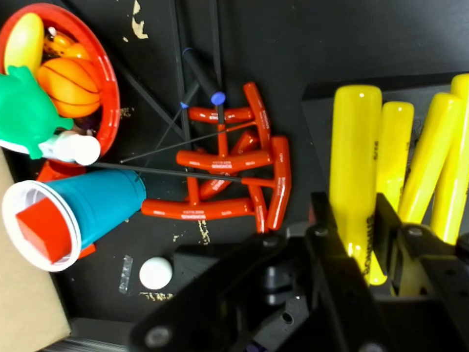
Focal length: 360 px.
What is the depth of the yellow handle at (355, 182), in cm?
15.2
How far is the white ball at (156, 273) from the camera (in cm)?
43.6
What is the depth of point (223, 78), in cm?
37.6
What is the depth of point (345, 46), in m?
0.325
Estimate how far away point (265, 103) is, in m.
0.368
